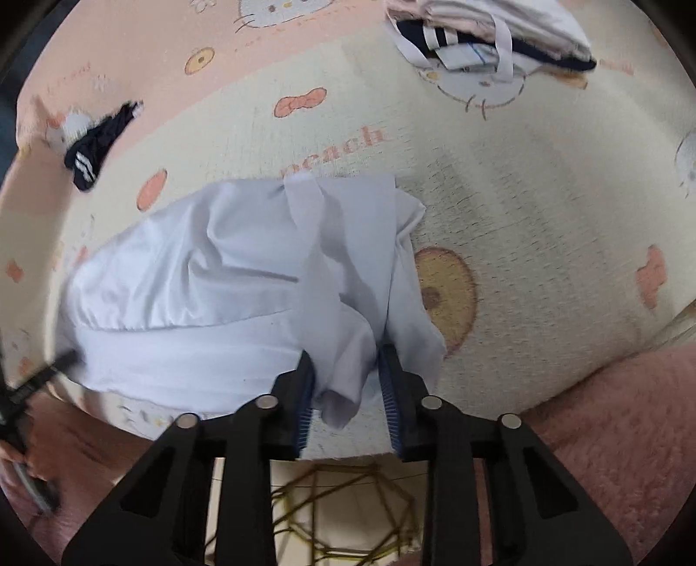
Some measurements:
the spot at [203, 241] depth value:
144mm
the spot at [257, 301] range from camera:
131mm
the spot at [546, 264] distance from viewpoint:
102mm
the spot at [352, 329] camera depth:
107mm
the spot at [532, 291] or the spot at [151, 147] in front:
the spot at [532, 291]
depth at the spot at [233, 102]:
190mm
